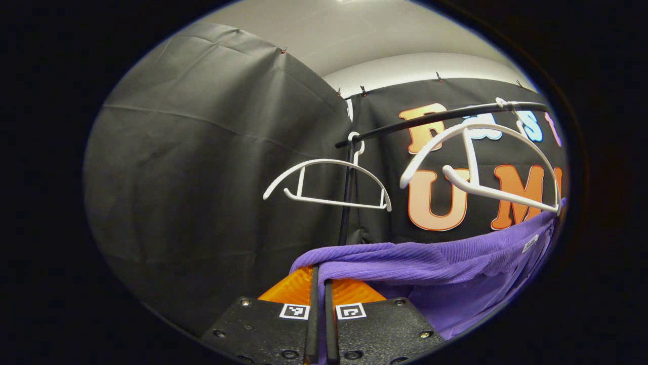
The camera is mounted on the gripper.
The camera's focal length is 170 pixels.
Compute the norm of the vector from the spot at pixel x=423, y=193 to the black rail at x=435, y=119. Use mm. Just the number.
512
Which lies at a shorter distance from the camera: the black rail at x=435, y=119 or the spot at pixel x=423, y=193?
black rail at x=435, y=119
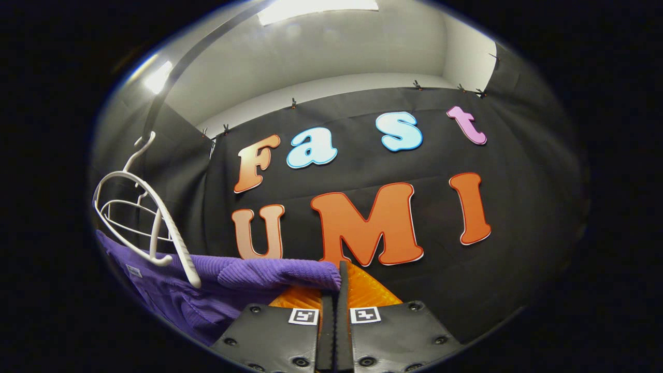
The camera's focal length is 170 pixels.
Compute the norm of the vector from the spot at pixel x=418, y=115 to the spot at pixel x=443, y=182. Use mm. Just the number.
373
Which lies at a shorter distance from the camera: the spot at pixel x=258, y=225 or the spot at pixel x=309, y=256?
spot at pixel x=309, y=256
